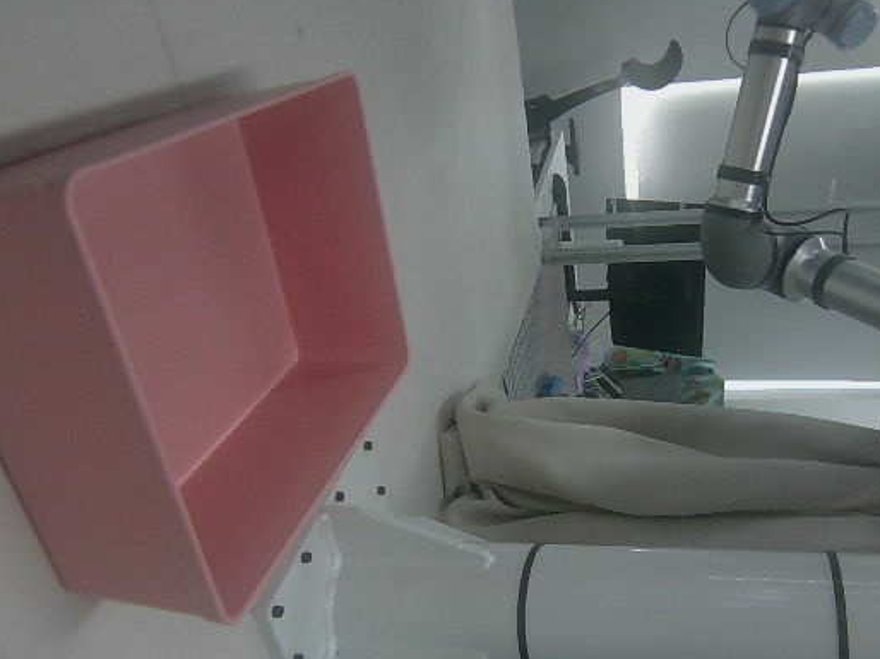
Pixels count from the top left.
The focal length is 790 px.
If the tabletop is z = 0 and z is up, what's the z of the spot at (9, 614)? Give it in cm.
0.0 centimetres
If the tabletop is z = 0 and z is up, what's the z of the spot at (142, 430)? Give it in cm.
9.7 centimetres
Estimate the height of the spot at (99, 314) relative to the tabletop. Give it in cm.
9.8 centimetres
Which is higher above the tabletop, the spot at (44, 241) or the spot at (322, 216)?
The spot at (44, 241)
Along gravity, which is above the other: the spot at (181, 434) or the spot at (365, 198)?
The spot at (365, 198)
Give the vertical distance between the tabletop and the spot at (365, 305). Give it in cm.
7.3 centimetres
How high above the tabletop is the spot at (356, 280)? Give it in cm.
7.0 centimetres
